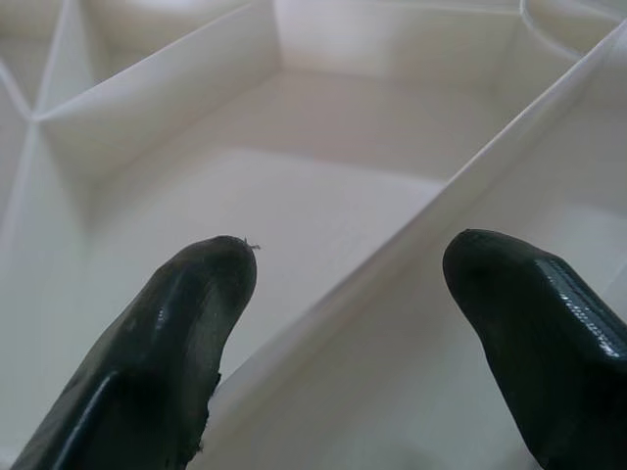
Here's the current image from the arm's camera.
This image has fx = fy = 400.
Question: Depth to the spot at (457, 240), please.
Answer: 9.9 cm

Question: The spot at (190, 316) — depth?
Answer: 6.5 cm

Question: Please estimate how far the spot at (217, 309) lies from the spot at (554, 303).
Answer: 6.0 cm

